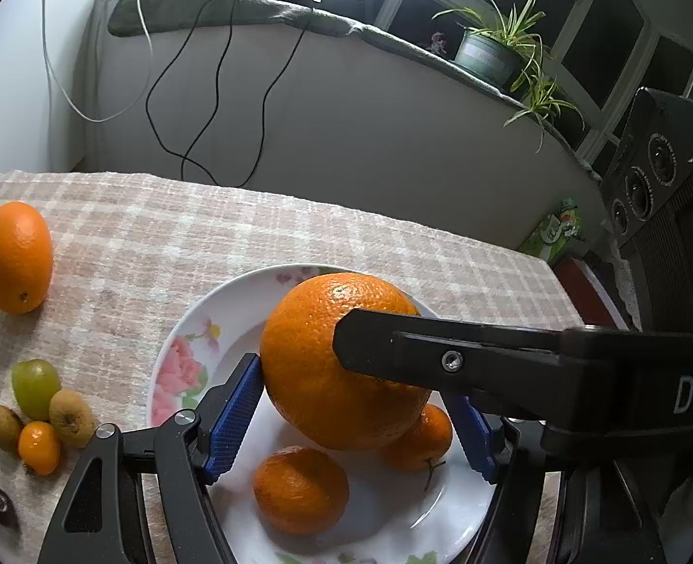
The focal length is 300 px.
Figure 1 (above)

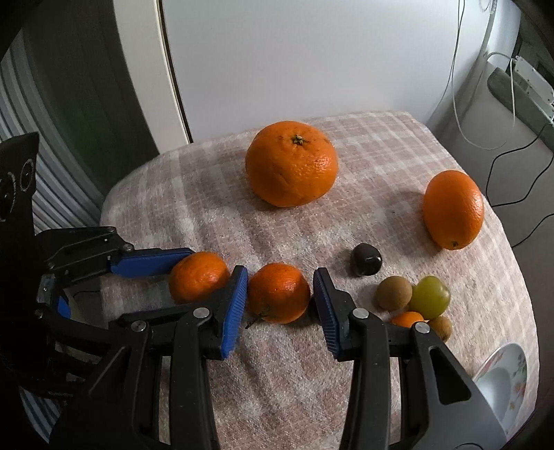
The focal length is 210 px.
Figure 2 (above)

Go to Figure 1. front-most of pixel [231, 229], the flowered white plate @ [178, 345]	flowered white plate @ [178, 345]
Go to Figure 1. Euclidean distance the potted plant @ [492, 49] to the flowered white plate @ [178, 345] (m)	0.70
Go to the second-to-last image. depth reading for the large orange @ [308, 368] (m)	0.09
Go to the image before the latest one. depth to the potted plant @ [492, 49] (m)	0.42
